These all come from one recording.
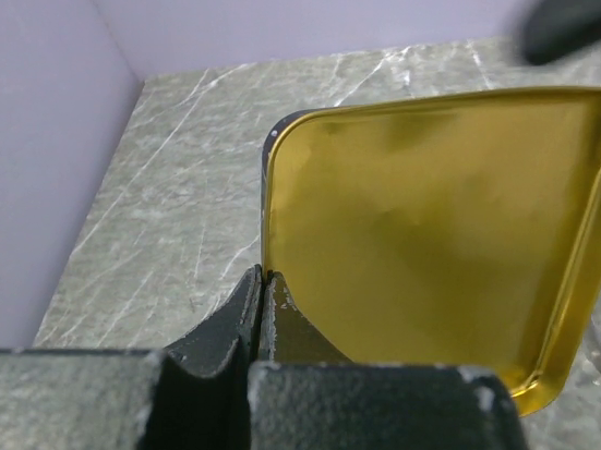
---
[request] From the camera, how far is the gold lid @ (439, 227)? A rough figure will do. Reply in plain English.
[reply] The depth is 19 cm.
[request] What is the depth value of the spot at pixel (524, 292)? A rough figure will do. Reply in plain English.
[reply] Its depth is about 23 cm.
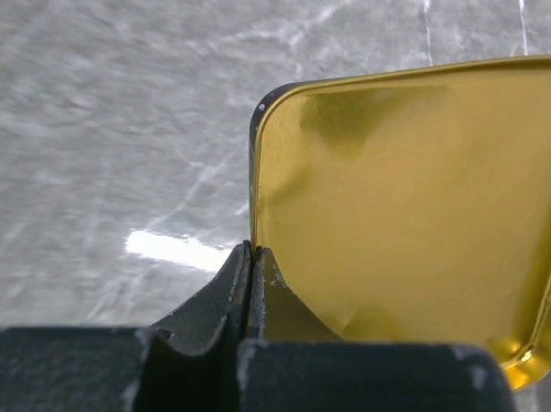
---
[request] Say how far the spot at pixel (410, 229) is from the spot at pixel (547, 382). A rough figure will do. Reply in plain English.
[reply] Roughly 28 cm.
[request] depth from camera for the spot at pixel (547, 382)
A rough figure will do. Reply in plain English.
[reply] Roughly 36 cm from the viewpoint.
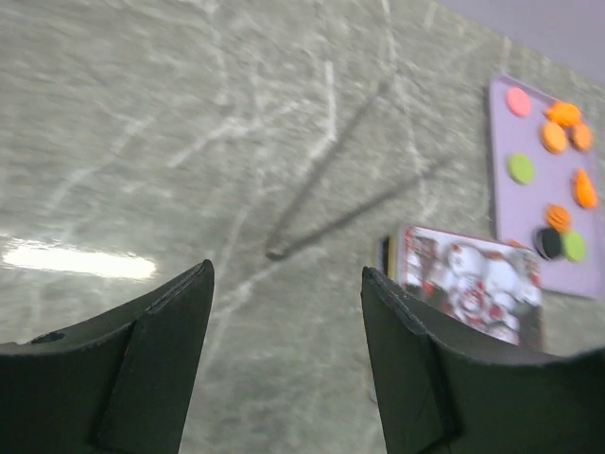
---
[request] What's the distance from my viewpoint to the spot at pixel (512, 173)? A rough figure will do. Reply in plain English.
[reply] Depth: 51 cm.
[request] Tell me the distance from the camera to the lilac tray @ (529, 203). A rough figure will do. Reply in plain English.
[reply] It's about 51 cm away.
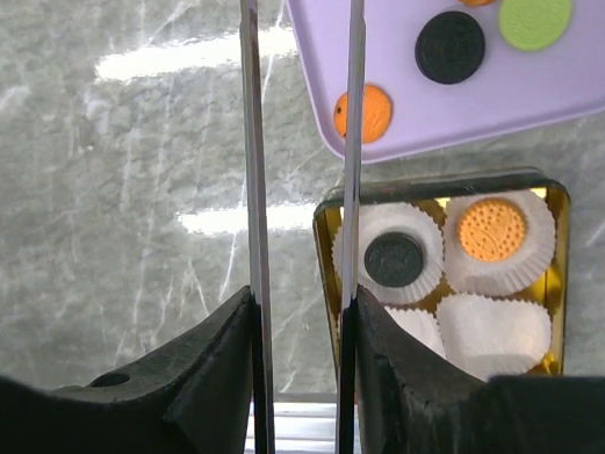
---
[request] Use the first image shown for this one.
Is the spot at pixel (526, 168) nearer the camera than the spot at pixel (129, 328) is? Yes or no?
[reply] yes
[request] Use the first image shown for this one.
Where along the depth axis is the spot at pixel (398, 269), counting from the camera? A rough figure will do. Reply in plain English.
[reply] Its depth is about 19 cm.
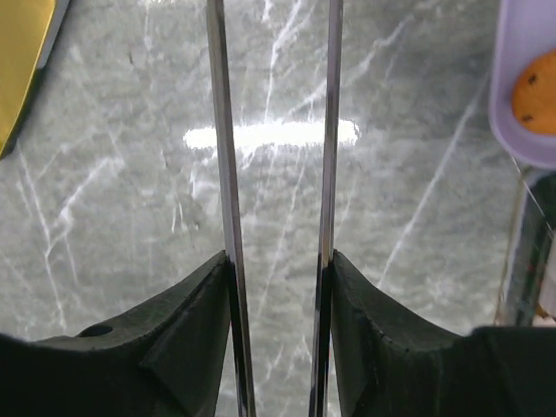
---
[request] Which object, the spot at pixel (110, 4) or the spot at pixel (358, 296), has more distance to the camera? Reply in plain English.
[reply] The spot at pixel (110, 4) is deeper.
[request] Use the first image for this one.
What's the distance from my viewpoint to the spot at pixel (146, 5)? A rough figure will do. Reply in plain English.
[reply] Somewhere near 65 cm.
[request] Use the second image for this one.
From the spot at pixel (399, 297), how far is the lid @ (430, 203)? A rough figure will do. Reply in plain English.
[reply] I get 5 cm.
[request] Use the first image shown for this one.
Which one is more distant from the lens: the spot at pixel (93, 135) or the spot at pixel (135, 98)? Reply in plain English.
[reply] My answer is the spot at pixel (135, 98).
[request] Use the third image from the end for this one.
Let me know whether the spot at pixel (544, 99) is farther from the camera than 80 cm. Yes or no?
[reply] no
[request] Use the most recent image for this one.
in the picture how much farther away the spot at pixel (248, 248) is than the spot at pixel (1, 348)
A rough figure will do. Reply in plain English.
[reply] Estimated 25 cm.
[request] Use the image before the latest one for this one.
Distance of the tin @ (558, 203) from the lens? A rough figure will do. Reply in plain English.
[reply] 30 cm, roughly.
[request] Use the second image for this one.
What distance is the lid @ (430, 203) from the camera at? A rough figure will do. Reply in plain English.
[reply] Its depth is about 18 cm.
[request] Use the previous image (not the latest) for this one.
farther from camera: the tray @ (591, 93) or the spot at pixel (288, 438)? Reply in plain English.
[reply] The spot at pixel (288, 438), I'd say.
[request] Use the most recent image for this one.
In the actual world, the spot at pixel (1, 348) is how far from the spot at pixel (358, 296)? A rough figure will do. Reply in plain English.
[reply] Close to 7 cm.
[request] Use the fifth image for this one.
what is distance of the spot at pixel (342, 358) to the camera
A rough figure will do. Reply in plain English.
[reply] Depth: 10 cm.
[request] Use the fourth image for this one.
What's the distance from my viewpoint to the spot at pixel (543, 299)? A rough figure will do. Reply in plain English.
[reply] It's roughly 34 cm from the lens.
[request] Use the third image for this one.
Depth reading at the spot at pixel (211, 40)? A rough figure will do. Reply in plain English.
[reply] The spot at pixel (211, 40) sits about 38 cm away.
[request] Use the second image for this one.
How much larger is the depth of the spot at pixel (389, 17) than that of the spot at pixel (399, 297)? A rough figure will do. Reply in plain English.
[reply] Just about 24 cm.
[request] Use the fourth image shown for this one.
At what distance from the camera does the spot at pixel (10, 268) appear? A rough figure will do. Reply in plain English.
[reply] Depth: 46 cm.
